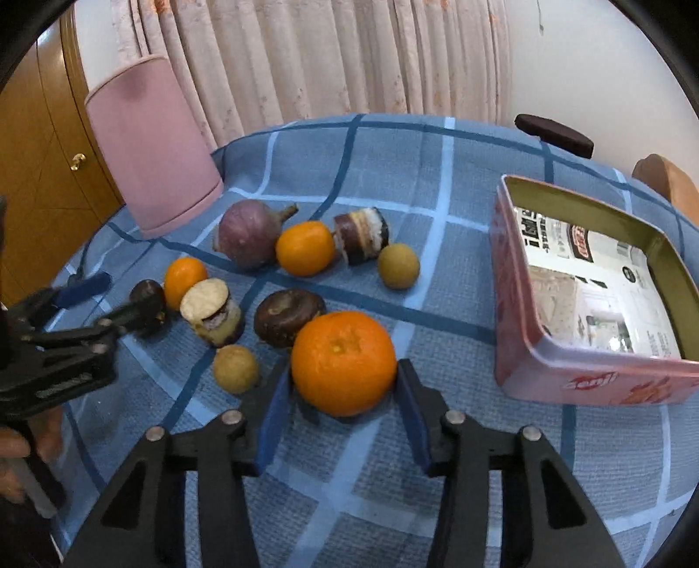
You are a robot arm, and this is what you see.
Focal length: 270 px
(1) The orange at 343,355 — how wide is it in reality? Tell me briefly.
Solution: Just about 0.043 metres.
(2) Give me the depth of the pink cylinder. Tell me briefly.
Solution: 0.212 metres, roughly.
